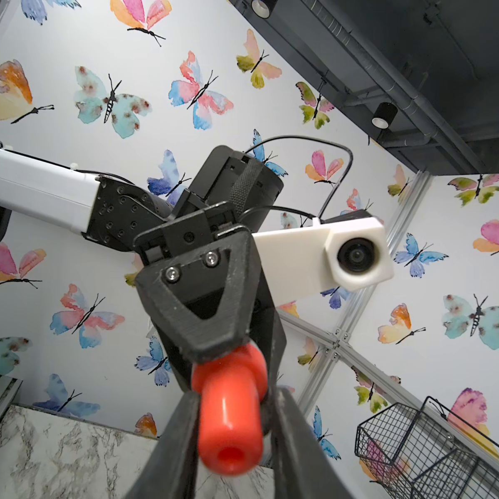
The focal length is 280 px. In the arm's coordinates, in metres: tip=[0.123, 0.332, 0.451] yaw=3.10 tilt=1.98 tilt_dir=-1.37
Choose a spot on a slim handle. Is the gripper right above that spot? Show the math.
Slim handle: at (229, 428)
Spot straight below the gripper: (230, 407)
Gap right in the image ≈ -0.004 m
Gap up in the image ≈ -0.025 m
Image right, in the arm's axes = (cos(yaw), sin(yaw)) = (cos(3.10), sin(3.10)) = (-0.999, 0.042)
Image up, in the arm's axes = (-sin(yaw), cos(yaw)) = (-0.042, -0.999)
Move = gap right × image right + gap up × image up = -0.004 × (-0.999, 0.042) + (-0.025) × (-0.042, -0.999) = (0.005, 0.025) m
Goal = tip + move = (0.123, 0.332) + (0.005, 0.025) = (0.128, 0.357) m
Distance to move = √(0.005² + 0.025²) = 0.025 m
Lined up (within 0.02 m)? 0.025 ≥ 0.02, so no
